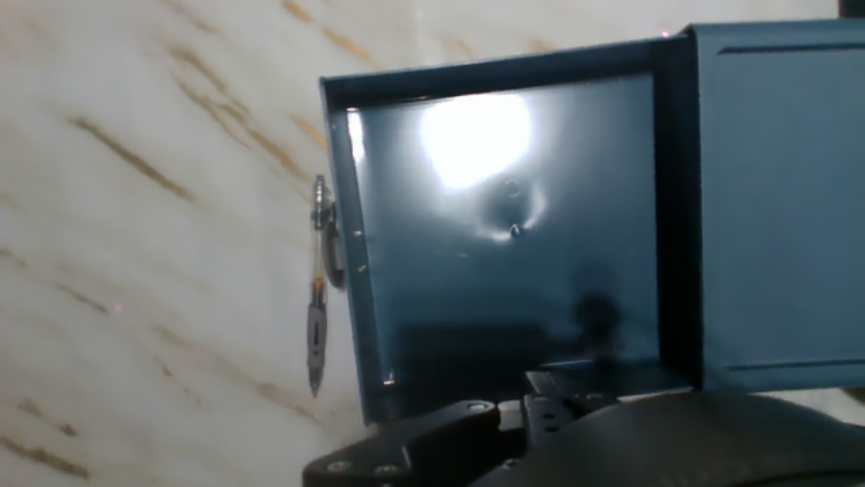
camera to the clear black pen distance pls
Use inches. It's roughly 15.8 inches from the lens.
